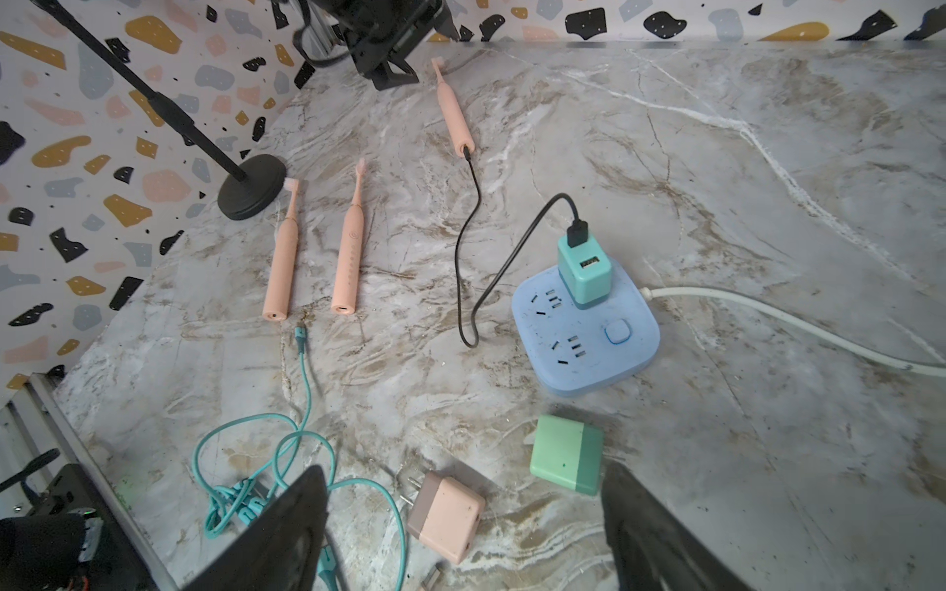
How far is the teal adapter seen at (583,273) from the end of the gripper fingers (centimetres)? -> 16.7 cm
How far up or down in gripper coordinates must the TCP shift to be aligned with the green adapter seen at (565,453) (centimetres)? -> Down: 10.5 cm
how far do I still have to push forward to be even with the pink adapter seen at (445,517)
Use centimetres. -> 8.0 cm
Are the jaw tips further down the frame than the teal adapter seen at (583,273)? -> Yes
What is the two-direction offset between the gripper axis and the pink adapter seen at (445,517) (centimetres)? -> Left: 1.6 cm, then down: 14.7 cm
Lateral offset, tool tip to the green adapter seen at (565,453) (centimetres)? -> Right: 6.7 cm
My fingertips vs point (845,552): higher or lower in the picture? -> Higher
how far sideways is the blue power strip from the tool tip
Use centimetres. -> Right: 11.6 cm
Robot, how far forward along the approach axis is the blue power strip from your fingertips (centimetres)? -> 13.3 cm
